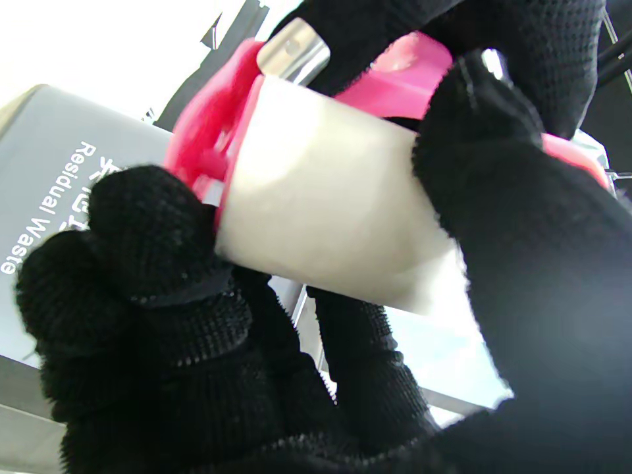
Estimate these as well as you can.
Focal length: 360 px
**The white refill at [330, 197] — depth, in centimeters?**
I'd estimate 8.1cm.

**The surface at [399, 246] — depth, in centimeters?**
I'd estimate 8.7cm.

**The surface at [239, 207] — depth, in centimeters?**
I'd estimate 7.8cm.

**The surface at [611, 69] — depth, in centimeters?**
I'd estimate 286.4cm.

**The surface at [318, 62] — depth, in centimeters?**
I'd estimate 8.4cm.

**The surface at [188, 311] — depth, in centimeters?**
I'd estimate 7.9cm.

